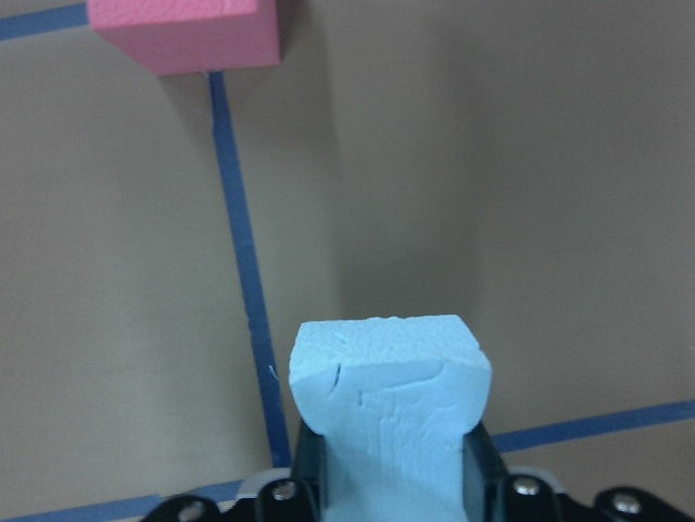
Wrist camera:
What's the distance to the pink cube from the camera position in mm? 200
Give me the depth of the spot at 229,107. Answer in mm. 243
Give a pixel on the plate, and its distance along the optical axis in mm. No plate in view
